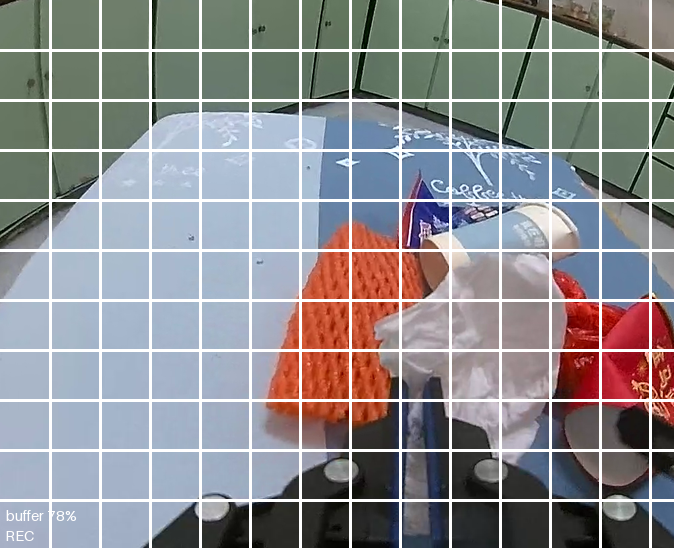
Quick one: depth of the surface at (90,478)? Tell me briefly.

Maybe 14.5 cm.

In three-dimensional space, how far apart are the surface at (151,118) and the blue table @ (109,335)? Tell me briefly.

I'd say 142.5 cm.

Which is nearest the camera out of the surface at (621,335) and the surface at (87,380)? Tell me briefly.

Closer: the surface at (621,335)

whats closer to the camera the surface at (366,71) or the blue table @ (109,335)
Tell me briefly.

The blue table @ (109,335).

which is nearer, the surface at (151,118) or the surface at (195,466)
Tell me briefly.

The surface at (195,466).

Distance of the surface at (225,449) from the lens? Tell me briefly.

16.7 cm from the camera.

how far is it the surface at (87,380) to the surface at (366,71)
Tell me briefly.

Best guess: 245.1 cm.

